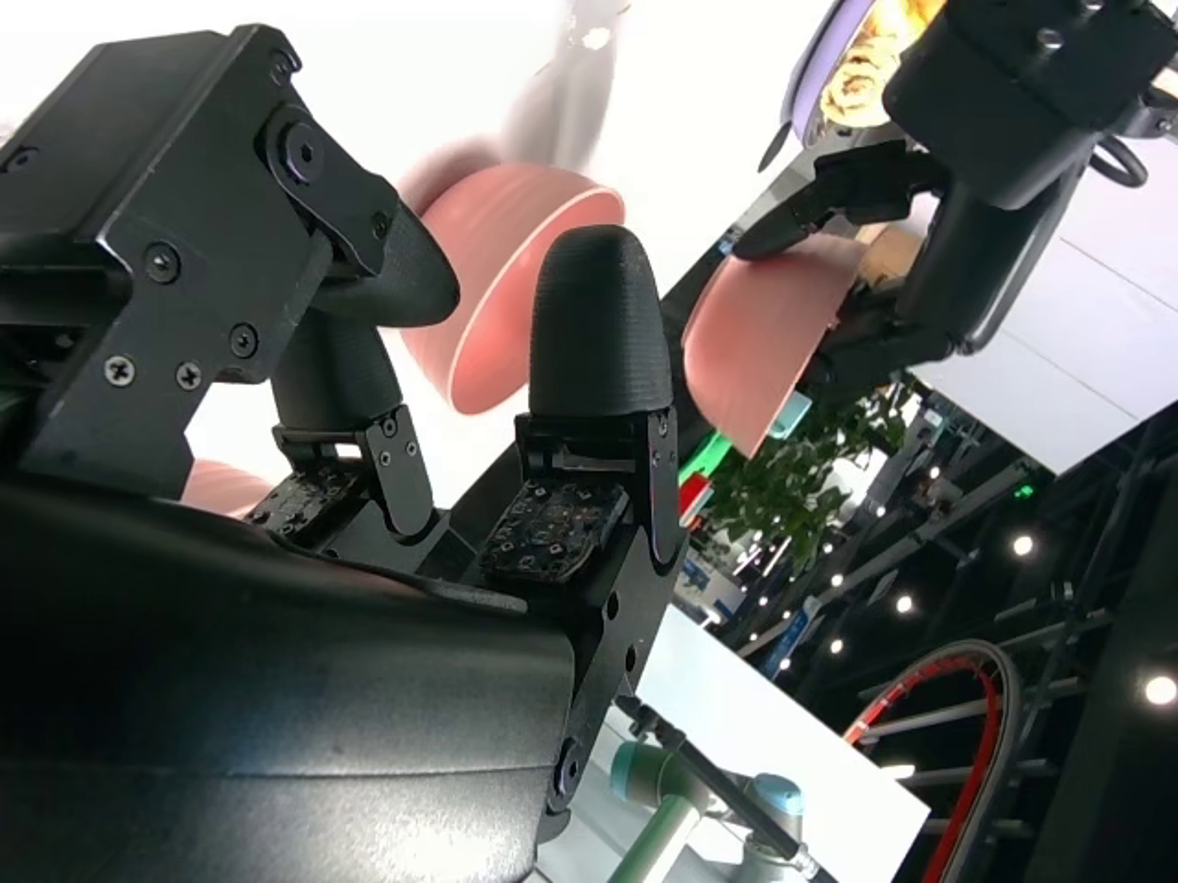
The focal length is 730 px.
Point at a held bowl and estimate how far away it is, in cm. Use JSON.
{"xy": [783, 352], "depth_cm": 34.4}
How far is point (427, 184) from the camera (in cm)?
30.2
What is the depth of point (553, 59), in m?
0.324
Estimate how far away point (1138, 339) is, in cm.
200.9
